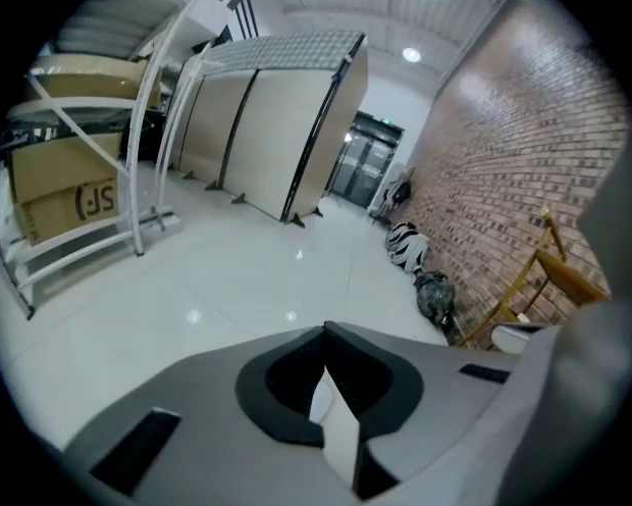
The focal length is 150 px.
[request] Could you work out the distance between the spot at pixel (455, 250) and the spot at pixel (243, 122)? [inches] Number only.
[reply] 88.2
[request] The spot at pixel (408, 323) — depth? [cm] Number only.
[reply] 76.7
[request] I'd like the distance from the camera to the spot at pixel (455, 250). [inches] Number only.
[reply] 41.1
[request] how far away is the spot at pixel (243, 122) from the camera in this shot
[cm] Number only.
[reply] 109.6
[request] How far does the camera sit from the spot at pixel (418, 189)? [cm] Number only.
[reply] 242.0
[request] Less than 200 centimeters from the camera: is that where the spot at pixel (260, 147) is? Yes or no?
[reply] yes
